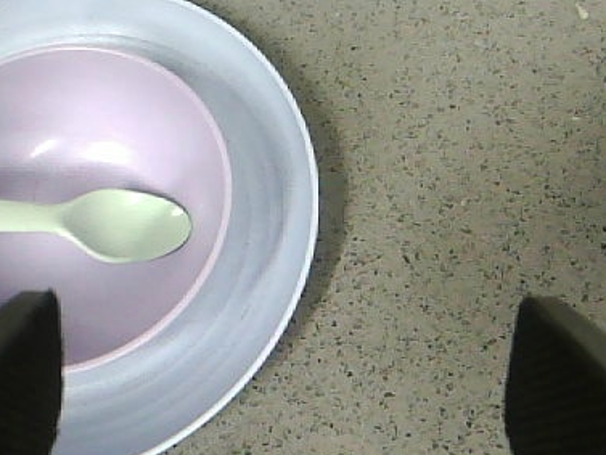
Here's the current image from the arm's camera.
point (137, 311) camera depth: 321 mm
point (85, 352) to point (233, 69) straight line: 143 mm
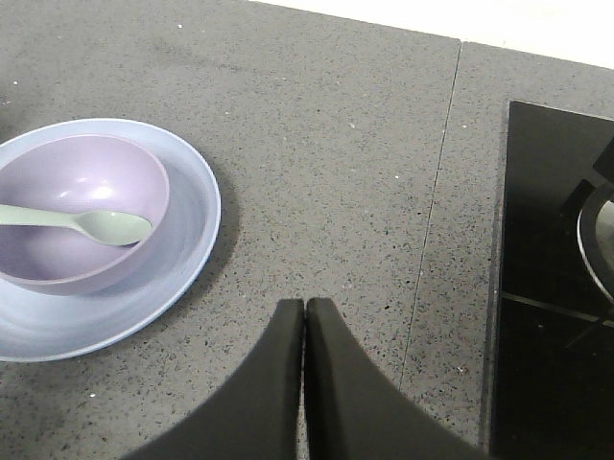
point (333, 373) camera depth: 82 mm
point (500, 23) to point (330, 167) straight line: 306 mm
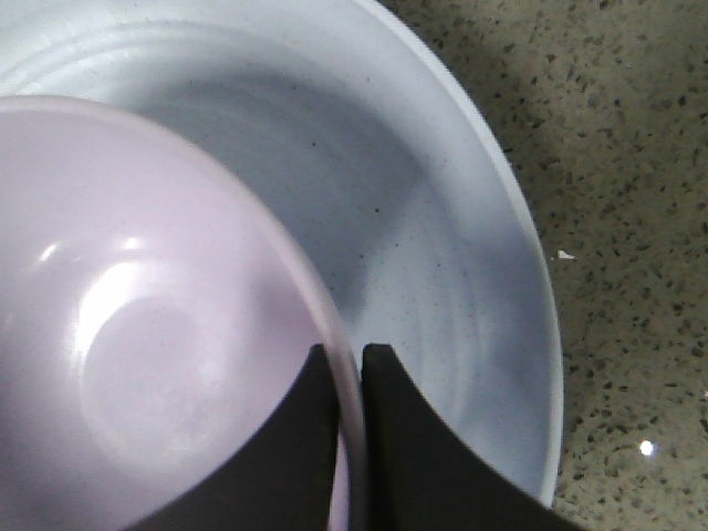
point (479, 258) camera depth: 123 mm
point (157, 71) to point (198, 76) straight line: 13 mm
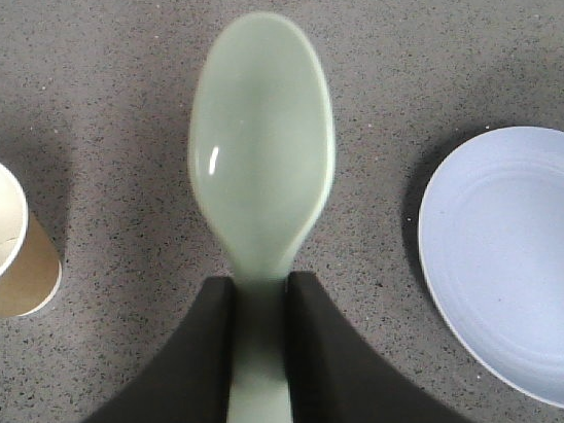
point (393, 222) camera depth: 425 mm
point (122, 392) to point (309, 98) straight line: 81 mm
